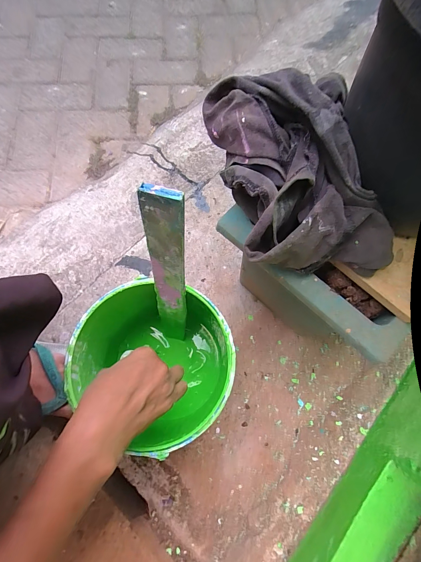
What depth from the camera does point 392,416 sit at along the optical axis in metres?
0.433

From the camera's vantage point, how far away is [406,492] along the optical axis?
0.366 metres

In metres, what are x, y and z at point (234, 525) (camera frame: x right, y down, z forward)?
(0.036, 0.369, 0.411)

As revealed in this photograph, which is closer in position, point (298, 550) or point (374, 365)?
point (298, 550)

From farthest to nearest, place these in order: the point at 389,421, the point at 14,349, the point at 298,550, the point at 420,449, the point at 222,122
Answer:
the point at 389,421, the point at 298,550, the point at 420,449, the point at 222,122, the point at 14,349

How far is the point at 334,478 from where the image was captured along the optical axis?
1.398ft

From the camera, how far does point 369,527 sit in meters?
0.349

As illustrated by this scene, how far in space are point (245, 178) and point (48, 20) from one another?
1172 millimetres

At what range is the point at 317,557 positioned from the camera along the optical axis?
35.9cm

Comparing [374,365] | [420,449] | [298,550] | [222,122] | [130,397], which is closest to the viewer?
[130,397]

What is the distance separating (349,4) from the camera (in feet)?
3.096

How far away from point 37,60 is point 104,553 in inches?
49.23

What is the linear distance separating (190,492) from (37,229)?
2.035ft

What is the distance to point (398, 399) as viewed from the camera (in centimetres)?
45.3

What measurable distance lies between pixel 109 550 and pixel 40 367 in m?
0.285

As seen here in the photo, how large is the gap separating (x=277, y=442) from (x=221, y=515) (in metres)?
0.136

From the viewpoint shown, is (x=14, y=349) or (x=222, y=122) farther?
(x=222, y=122)

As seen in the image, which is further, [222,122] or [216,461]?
[216,461]

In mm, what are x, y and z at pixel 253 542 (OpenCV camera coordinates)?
(63, 386, 402)

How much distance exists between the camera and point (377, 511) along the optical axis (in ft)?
1.167

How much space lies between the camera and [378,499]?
359 millimetres

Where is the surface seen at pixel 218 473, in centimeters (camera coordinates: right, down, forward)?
(1.2, 30.6, 43.2)

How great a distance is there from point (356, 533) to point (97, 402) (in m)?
0.375
